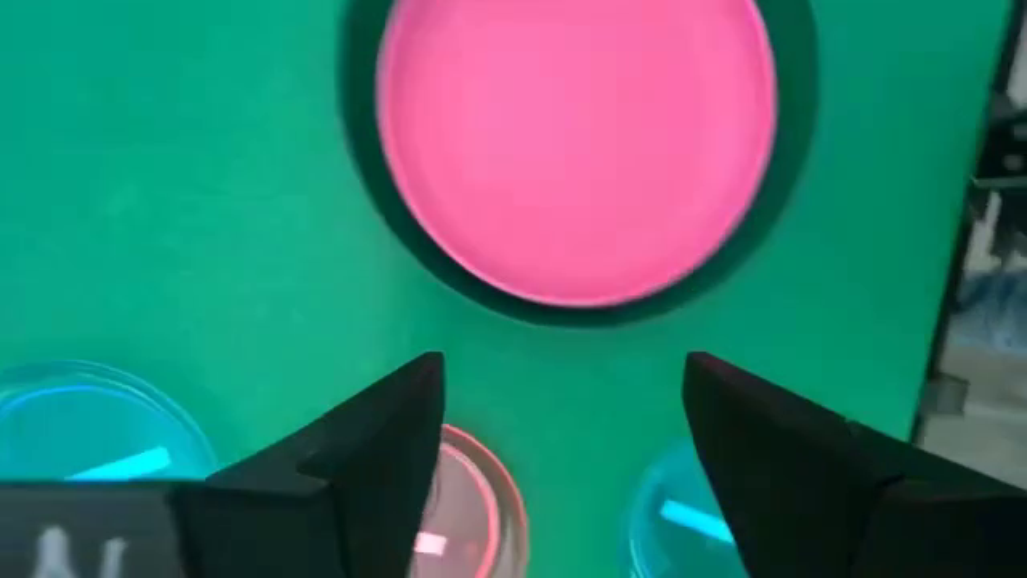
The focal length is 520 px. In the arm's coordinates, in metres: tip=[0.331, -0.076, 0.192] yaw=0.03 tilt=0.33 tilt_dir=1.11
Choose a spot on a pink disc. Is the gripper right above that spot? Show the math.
Pink disc: at (580, 145)
Spot straight below the gripper: (482, 307)
Error right in the image ~ 0.051 m
Error up in the image ~ 0.090 m
Image right, in the arm's axes = (cos(yaw), sin(yaw)) = (cos(0.03), sin(0.03)) = (1.000, 0.030)
Image up, in the arm's axes = (-sin(yaw), cos(yaw)) = (-0.030, 1.000)
Move = error right * image right + error up * image up = 0.051 * (1.000, 0.030) + 0.090 * (-0.030, 1.000) = (0.048, 0.092) m
Goal = tip + move = (0.331, -0.076) + (0.048, 0.092) = (0.379, 0.016) m
Length of the move = sqrt(0.048**2 + 0.092**2) = 0.104 m
Lined up (within 0.02 m)? 0.104 >= 0.02, so no
